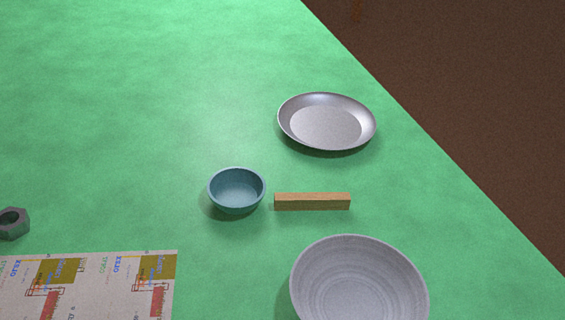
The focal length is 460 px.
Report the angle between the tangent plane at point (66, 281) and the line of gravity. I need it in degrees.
90 deg

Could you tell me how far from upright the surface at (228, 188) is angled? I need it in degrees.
90 deg

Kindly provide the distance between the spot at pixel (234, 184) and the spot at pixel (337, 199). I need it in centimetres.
15 cm

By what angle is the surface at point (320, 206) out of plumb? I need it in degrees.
0 deg

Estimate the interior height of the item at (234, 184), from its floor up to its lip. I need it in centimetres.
2 cm

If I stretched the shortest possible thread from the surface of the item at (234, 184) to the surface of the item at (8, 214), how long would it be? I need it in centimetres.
23 cm

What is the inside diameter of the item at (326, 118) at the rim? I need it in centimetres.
17 cm

